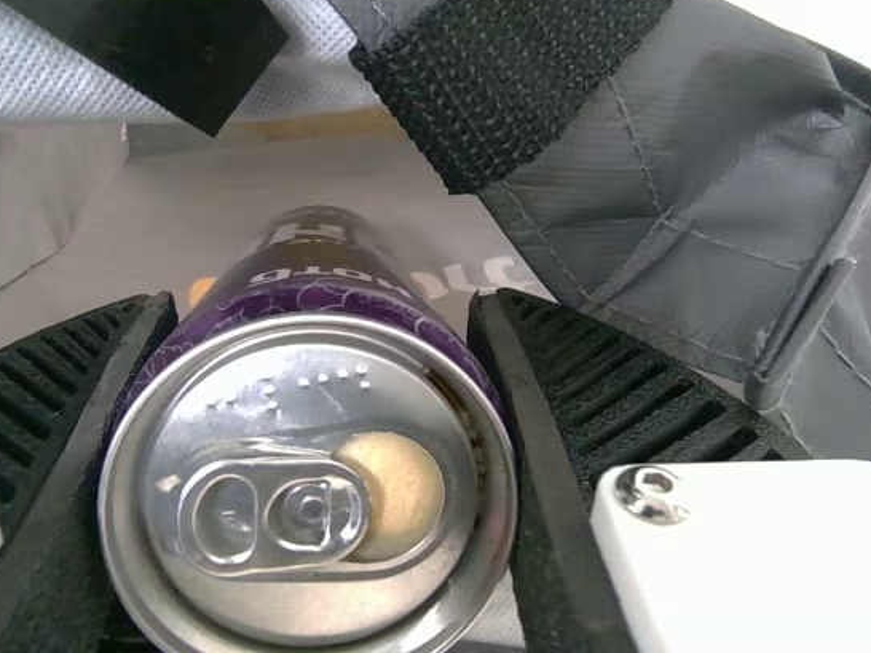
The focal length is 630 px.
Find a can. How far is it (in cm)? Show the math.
Location: (310, 492)
Edge pixels: (117, 429), (503, 429)
Span in pixels = 503 - 117 = 386 px
Actual span: about 4.9 cm
Distance from the camera = focal length * actual span / span in pixels = 630 * 4.9 / 386 = 8.0 cm
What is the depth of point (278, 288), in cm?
8.8
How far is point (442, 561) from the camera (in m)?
0.083
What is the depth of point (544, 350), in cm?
9.7
